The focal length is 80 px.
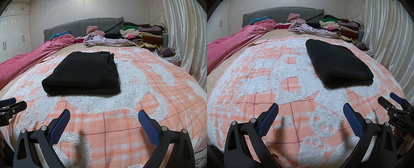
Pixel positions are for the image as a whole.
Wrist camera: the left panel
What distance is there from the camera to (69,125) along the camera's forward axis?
12.9 centimetres

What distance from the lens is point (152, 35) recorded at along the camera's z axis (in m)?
1.307

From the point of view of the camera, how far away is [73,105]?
168 mm

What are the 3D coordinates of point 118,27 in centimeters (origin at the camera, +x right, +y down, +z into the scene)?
(36.4, -141.1, 172.0)

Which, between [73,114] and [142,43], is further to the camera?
[142,43]

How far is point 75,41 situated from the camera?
160.8 cm

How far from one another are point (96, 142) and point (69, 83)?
0.132 meters

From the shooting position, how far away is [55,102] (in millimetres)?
172

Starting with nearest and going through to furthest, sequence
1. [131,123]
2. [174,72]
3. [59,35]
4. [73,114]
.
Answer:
[131,123], [73,114], [174,72], [59,35]

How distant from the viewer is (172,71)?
0.920 feet

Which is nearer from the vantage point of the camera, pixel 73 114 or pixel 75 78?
pixel 73 114

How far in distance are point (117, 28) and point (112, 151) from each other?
2228 mm

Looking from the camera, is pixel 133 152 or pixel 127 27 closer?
pixel 133 152

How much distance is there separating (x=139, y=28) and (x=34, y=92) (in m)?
1.967

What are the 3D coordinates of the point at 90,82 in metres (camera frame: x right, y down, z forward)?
(-0.027, -0.002, 0.179)

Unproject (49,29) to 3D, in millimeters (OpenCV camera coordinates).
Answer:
(-1494, -1528, 1618)

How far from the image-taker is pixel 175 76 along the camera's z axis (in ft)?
0.813

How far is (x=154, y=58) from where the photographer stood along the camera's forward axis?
426 millimetres

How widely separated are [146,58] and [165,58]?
1076mm

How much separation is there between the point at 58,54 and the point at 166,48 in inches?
65.66

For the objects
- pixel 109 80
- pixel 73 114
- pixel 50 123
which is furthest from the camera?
pixel 109 80

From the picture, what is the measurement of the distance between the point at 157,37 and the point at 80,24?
181.5 cm

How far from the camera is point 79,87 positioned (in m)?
0.187
